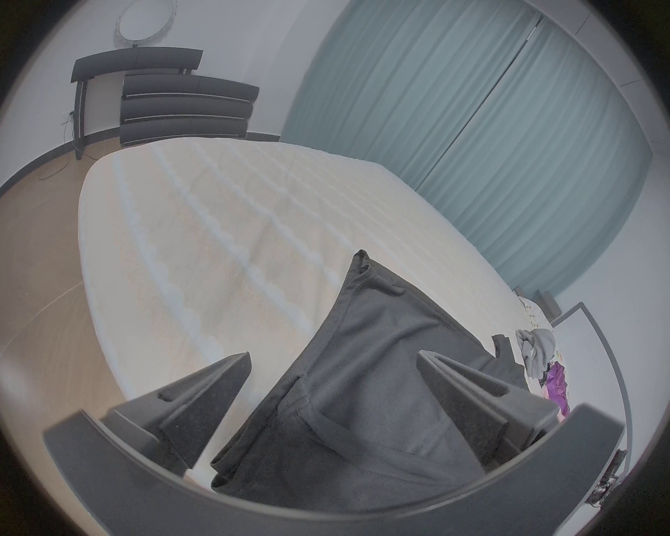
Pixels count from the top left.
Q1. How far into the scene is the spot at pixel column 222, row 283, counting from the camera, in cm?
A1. 15.3 cm

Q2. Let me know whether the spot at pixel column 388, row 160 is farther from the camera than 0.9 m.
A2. yes

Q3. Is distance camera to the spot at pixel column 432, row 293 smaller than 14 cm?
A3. no

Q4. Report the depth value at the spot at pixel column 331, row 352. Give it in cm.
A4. 15.8 cm

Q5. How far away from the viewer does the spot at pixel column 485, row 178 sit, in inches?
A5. 41.4 in

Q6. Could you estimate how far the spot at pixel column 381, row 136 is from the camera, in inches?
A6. 52.4 in

